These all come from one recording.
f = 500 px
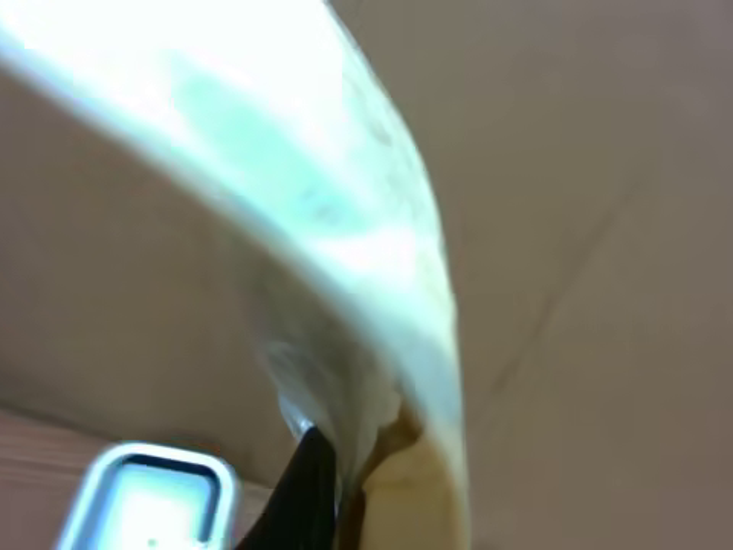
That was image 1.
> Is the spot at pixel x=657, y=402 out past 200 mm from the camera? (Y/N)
Y.
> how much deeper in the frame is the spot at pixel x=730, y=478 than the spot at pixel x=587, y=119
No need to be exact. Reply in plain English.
How much farther the spot at pixel x=730, y=478 is than the spot at pixel x=587, y=119 from the camera: 127 mm.
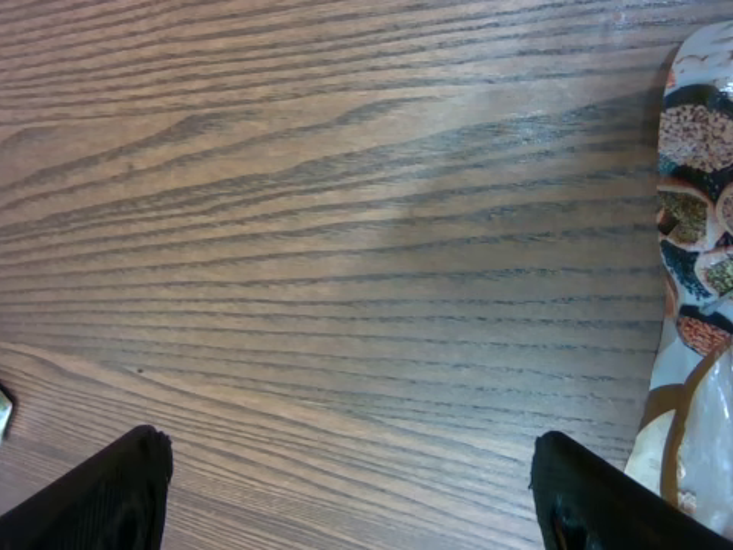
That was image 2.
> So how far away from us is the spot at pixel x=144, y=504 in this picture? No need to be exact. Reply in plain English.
The image puts the spot at pixel x=144, y=504 at a depth of 79 mm.
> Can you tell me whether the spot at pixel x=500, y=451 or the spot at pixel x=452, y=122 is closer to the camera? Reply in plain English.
Of the spot at pixel x=500, y=451 and the spot at pixel x=452, y=122, the one in front from the camera's view is the spot at pixel x=452, y=122.
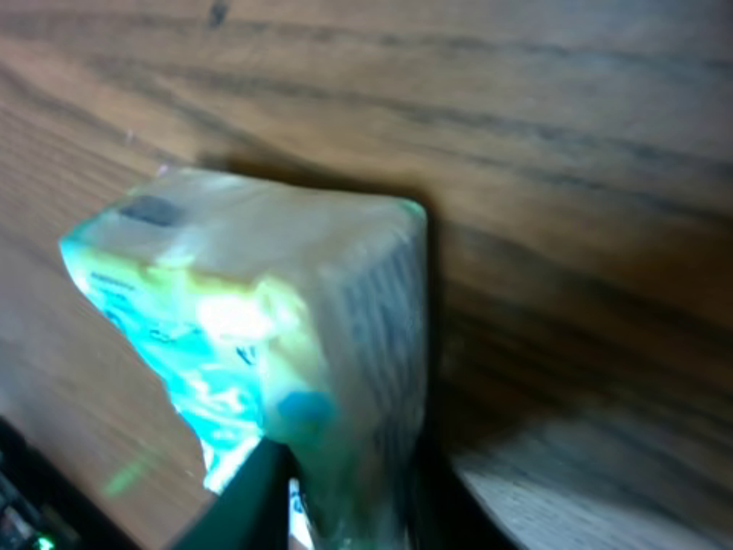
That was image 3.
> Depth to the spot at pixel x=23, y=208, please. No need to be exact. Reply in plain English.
The image puts the spot at pixel x=23, y=208 at a depth of 156 mm.
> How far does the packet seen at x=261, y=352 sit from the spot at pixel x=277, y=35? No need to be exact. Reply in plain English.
The vector from the spot at pixel x=277, y=35 to the packet seen at x=261, y=352 has a length of 44 mm.
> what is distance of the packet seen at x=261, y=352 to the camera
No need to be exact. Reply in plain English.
In camera coordinates, the packet seen at x=261, y=352 has a depth of 64 mm.
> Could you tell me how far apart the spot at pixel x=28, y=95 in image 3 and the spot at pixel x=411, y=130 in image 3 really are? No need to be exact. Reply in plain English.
Measured point to point, the spot at pixel x=28, y=95 in image 3 and the spot at pixel x=411, y=130 in image 3 are 106 mm apart.
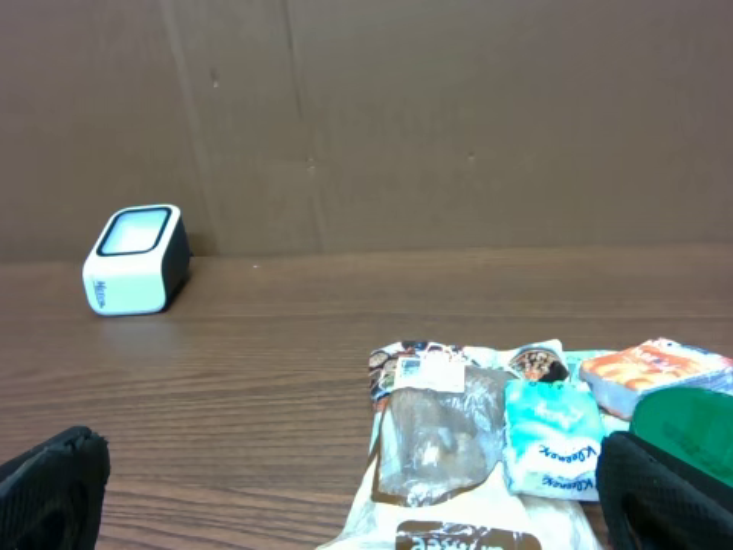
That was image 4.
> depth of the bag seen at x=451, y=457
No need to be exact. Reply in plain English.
Seen from the camera, the bag seen at x=451, y=457 lies at a depth of 286 mm.
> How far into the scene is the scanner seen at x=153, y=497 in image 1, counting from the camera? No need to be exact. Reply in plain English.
Seen from the camera, the scanner seen at x=153, y=497 in image 1 lies at a depth of 302 mm.
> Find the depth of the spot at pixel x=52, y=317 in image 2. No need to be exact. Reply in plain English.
The depth at the spot at pixel x=52, y=317 in image 2 is 262 mm.
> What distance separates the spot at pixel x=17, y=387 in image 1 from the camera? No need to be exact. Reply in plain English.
The image puts the spot at pixel x=17, y=387 in image 1 at a depth of 407 mm.
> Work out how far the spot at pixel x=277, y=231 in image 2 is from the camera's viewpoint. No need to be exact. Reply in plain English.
The range from the camera to the spot at pixel x=277, y=231 in image 2 is 187 mm.
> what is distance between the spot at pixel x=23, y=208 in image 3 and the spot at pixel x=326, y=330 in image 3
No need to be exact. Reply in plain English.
The segment joining the spot at pixel x=23, y=208 in image 3 and the spot at pixel x=326, y=330 in image 3 has a length of 145 mm.
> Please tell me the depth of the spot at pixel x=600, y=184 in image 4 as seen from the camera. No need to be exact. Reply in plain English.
The spot at pixel x=600, y=184 in image 4 sits 567 mm from the camera.
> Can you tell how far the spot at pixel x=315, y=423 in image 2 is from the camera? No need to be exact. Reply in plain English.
Measured from the camera, the spot at pixel x=315, y=423 in image 2 is 213 mm away.
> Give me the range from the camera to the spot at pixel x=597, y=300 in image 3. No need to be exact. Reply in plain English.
The estimated depth of the spot at pixel x=597, y=300 in image 3 from the camera is 62 mm.
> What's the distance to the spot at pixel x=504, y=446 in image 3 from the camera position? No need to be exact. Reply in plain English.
Along the camera's viewing axis, the spot at pixel x=504, y=446 in image 3 is 85 mm out.
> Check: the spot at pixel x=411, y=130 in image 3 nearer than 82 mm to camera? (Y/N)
Y.
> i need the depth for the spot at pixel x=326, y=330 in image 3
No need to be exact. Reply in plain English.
The camera sees the spot at pixel x=326, y=330 in image 3 at a depth of 61 mm.
